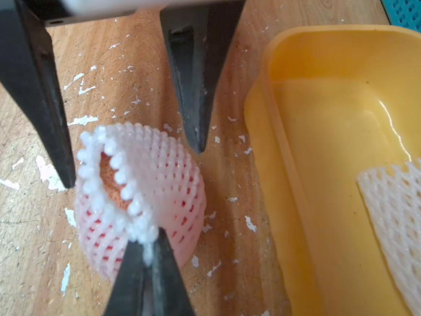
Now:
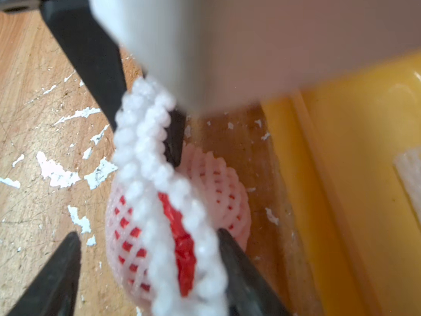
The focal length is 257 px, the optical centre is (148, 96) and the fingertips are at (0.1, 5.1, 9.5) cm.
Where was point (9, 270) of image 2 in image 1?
[7, 267]
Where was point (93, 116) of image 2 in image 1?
[91, 124]
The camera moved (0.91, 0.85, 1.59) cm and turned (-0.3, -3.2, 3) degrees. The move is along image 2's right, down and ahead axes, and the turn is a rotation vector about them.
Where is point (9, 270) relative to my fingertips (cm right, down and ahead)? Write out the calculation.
In image 1: (7, 267)
Lens distortion: small
Without the rotation = (7, 267) rotated by (0.3, 3.2, -3) degrees = (34, 267)
Parallax in x = 34 − 9 = 25 px
Pixels from centre = 34 − 148 = -114 px
Depth = (focal length × move right − pixels from centre × move ahead) ÷ parallax = (257 × 0.91 − (-114) × 1.59) ÷ 25 = (233.87 − (-181.26)) ÷ 25 = 415.13 ÷ 25 = 16.6 cm
Right of the camera ≈ -9.0 cm
Down from the camera ≈ 10.5 cm
From the fingertips = (right, down, depth) − fingertips = (-9.0, 10.5, 16.6) − (0.1, 5.1, 9.5) = (-9.1, 5.4, 7.1) cm
Between the fingers? no
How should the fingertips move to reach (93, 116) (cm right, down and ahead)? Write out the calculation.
In image 1: (91, 124)
Lens distortion: small
Without the rotation = (91, 124) rotated by (0.3, 3.2, -3) degrees = (107, 125)
Parallax in x = 107 − 93 = 14 px
Pixels from centre = 107 − 148 = -41 px
Depth = (focal length × move right − pixels from centre × move ahead) ÷ parallax = (257 × 0.91 − (-41) × 1.59) ÷ 14 = (233.87 − (-65.19)) ÷ 14 = 299.06 ÷ 14 = 21.4 cm
Right of the camera ≈ -4.5 cm
Down from the camera ≈ 1.5 cm
From the fingertips = (right, down, depth) − fingertips = (-4.5, 1.5, 21.4) − (0.1, 5.1, 9.5) = (-4.6, -3.6, 11.9) cm
Between the fingers? no
